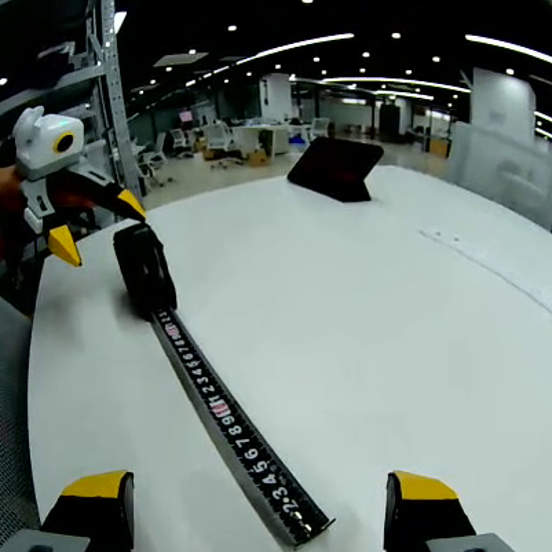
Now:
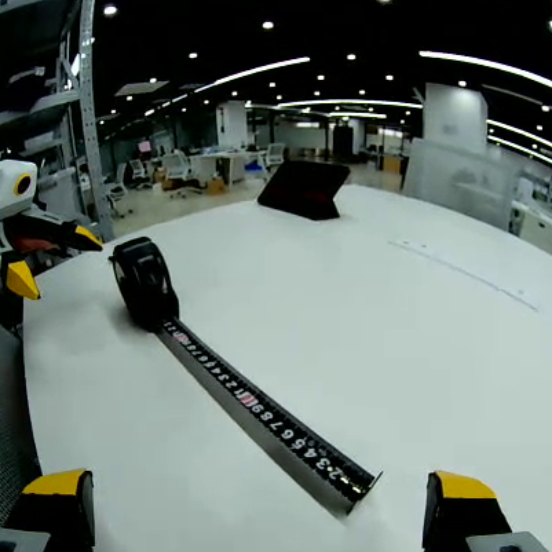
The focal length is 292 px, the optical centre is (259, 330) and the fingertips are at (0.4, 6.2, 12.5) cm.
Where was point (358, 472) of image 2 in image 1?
[313, 510]
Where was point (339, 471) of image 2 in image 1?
[294, 504]
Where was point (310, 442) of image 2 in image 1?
[272, 467]
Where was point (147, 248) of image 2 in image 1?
[146, 235]
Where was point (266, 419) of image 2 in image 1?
[234, 433]
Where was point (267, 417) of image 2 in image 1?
[235, 432]
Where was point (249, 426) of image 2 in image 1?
[217, 439]
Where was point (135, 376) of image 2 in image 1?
[125, 369]
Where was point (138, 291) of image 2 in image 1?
[135, 280]
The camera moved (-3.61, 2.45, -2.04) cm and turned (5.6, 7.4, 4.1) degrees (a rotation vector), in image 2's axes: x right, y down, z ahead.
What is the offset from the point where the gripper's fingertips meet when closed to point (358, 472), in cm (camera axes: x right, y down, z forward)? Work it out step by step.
In image 1: (313, 510)
Lens distortion: too large to triangulate
Estimated depth ~ 14.2 cm
Right of the camera ~ 5.5 cm
Down from the camera ~ 7.9 cm
From the fingertips = (right, down, depth) - fingertips = (5.5, 7.9, 14.2) - (0.4, 6.2, 12.5) = (5.1, 1.7, 1.7) cm
Between the fingers? no
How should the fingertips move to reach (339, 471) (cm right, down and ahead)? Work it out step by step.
In image 1: (294, 504)
Lens distortion: too large to triangulate
Estimated depth ~ 14.4 cm
Right of the camera ~ 4.4 cm
Down from the camera ~ 7.8 cm
From the fingertips = (right, down, depth) - fingertips = (4.4, 7.8, 14.4) - (0.4, 6.2, 12.5) = (4.0, 1.6, 1.9) cm
Between the fingers? no
